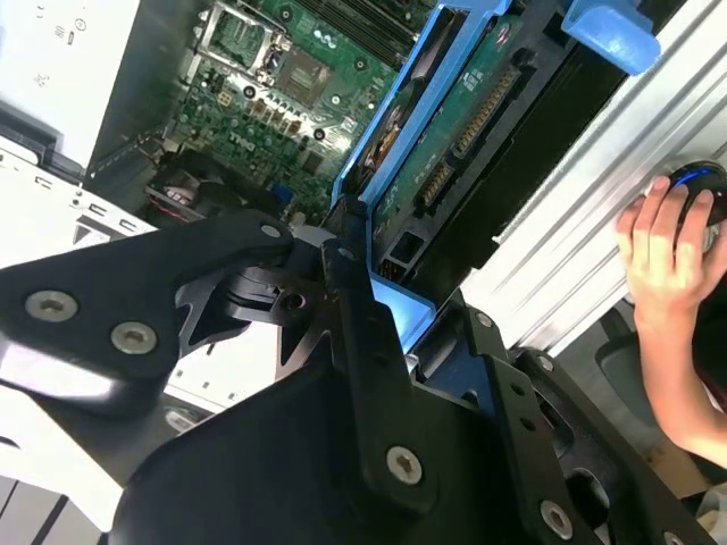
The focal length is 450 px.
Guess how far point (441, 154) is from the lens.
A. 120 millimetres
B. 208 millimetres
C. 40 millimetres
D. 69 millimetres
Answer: A
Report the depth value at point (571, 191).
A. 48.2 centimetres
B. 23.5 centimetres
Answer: A
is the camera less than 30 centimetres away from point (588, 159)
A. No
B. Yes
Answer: A
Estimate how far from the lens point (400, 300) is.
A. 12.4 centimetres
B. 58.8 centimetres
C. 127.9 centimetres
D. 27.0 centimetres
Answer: A
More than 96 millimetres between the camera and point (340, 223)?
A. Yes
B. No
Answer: A
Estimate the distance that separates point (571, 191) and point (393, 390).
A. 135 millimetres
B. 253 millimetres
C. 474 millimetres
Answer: C
